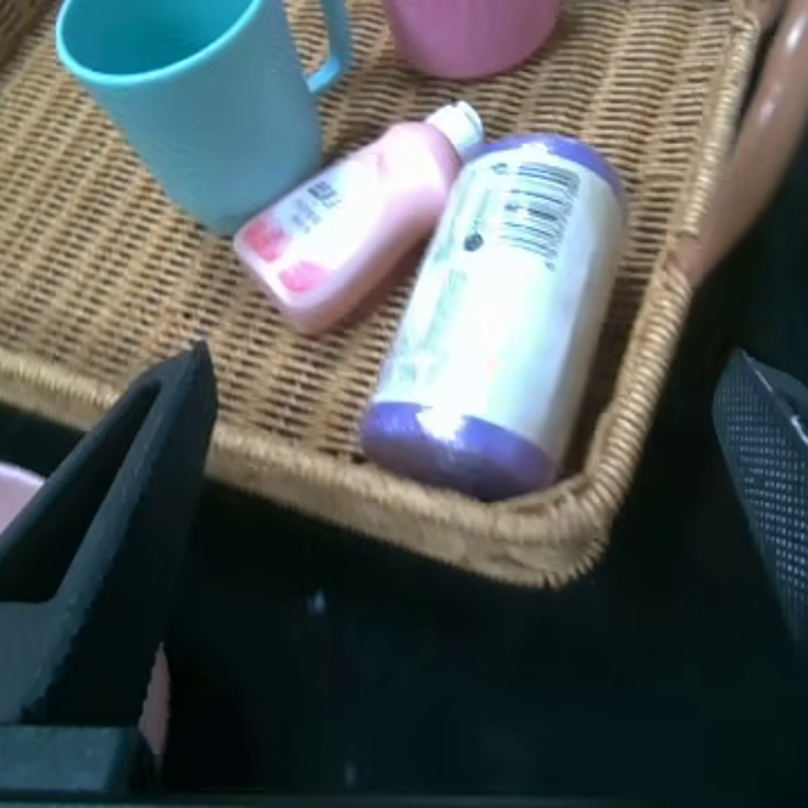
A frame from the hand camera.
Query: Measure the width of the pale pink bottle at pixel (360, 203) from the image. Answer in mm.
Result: Approximately 46 millimeters.
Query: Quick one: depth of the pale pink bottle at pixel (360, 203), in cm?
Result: Roughly 27.8 centimeters.
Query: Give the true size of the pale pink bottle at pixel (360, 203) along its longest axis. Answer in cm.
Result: Best guess, 9.1 centimeters.
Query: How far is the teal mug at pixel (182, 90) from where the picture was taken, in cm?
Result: Roughly 23.6 centimeters.
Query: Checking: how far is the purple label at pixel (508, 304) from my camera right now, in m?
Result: 0.222 meters or so.
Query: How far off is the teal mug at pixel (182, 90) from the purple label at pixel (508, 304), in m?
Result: Looks like 0.127 meters.
